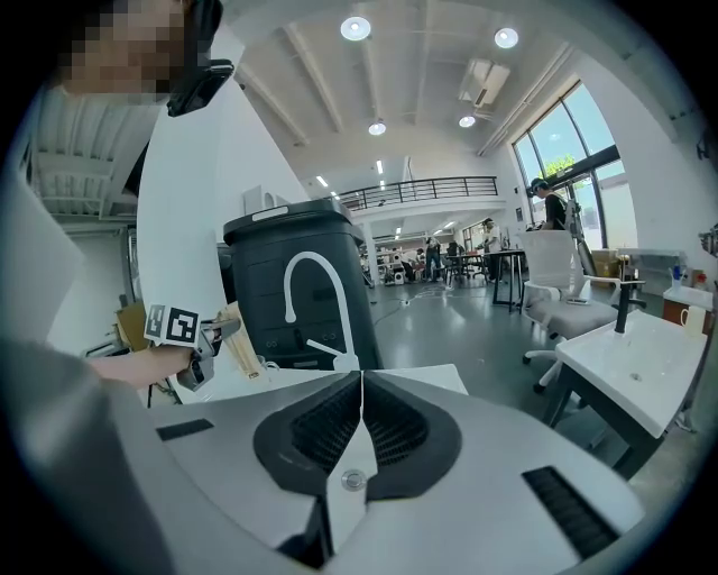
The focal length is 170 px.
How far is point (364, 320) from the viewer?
0.660 meters

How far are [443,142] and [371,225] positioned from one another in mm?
3657

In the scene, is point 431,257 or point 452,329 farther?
point 431,257

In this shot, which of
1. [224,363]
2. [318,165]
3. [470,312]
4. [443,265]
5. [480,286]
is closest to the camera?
[224,363]

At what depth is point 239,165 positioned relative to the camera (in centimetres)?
144.4

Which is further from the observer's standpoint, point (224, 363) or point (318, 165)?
point (318, 165)

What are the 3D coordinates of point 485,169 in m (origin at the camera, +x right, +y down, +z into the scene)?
(4.121, -4.055, 4.244)

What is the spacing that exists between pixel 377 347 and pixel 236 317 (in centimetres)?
57.2

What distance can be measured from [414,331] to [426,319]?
0.387 meters

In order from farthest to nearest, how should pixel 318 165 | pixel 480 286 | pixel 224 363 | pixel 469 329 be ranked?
pixel 318 165
pixel 480 286
pixel 469 329
pixel 224 363

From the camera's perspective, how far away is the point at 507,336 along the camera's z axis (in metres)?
1.291

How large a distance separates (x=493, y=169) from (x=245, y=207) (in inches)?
278.13

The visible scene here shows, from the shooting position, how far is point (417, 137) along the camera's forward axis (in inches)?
160.94

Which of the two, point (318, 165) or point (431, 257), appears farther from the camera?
point (318, 165)

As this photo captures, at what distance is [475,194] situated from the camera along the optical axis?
14.823 feet

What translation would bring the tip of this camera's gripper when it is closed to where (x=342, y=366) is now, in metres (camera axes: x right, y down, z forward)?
(-0.036, 0.114, 0.240)

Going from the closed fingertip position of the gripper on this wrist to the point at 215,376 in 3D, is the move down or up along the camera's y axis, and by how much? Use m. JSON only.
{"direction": "down", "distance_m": 0.245}

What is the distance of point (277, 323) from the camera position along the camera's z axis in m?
0.591

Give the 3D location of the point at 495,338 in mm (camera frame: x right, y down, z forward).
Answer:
(1256, 467, 1333)

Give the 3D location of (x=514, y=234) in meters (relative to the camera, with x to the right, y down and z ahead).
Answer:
(4.815, -1.756, 4.176)

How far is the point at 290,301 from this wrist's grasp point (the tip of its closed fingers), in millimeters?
382

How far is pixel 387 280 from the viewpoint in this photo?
467.6 centimetres

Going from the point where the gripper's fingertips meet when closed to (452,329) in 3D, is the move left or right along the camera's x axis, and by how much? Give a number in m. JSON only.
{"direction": "right", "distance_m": 1.008}

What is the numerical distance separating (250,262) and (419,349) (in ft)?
4.890

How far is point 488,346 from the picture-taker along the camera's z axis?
1259mm

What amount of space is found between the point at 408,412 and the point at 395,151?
6.310 m

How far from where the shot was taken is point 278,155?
216.7cm
